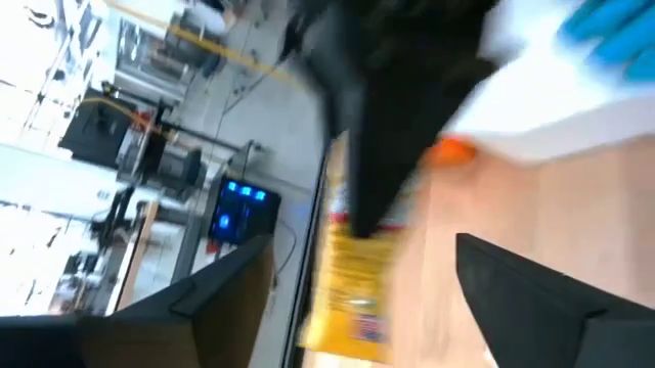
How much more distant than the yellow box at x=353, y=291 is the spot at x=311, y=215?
320 mm.
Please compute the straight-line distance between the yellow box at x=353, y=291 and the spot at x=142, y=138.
3003 mm.
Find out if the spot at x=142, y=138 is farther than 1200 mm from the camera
Yep.
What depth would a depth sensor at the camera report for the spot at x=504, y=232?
238 mm.
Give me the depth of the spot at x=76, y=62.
3618 mm.
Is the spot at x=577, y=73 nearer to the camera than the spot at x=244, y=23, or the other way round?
The spot at x=577, y=73.
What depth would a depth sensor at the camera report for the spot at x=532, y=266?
80 mm.
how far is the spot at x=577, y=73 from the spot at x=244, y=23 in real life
5342 mm.
